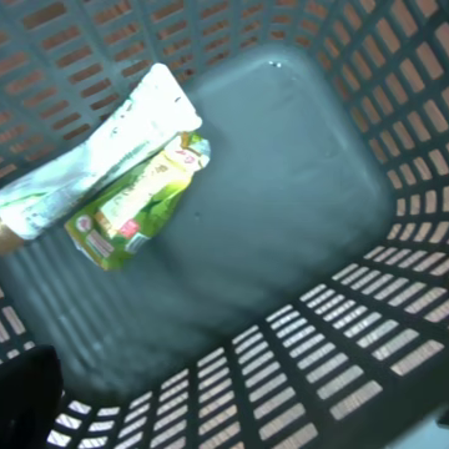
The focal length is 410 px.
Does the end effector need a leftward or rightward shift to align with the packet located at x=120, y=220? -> left
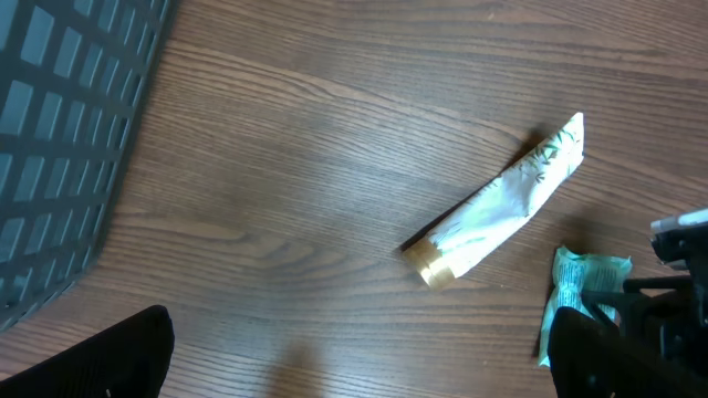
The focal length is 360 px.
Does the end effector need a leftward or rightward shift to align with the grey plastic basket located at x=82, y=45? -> left
